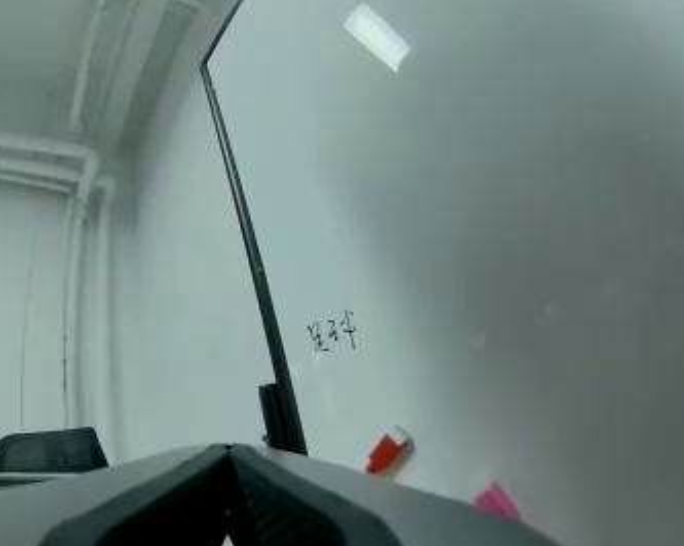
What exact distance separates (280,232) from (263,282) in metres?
0.053

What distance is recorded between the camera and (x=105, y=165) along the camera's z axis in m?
1.885

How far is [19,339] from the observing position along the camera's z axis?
3.265 ft

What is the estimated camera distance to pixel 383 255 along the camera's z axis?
0.744 feet

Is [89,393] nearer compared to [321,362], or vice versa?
[321,362]

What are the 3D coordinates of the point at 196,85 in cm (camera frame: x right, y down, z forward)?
(-67.6, -99.7, 134.7)

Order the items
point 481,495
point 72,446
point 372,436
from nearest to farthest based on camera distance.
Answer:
point 481,495, point 372,436, point 72,446

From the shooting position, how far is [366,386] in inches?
8.70

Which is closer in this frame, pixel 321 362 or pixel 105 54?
pixel 321 362

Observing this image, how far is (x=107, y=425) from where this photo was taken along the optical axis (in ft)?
3.773

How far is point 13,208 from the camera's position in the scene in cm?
123.0

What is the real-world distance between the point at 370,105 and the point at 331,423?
253mm

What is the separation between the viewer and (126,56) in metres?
1.463

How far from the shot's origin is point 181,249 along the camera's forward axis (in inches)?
47.61

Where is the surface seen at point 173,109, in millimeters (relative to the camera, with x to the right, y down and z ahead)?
(-942, -1027, 1568)

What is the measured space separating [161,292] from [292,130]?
1.343 m

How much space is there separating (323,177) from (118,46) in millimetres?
2214

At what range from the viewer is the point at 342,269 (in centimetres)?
24.8

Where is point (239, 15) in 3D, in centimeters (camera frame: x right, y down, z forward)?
(-13.0, -42.5, 41.0)

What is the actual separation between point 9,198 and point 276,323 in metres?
2.331

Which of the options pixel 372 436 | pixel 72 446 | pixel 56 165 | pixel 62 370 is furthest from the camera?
pixel 56 165

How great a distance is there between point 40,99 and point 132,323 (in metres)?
2.003

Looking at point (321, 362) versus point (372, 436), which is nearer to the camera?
point (372, 436)
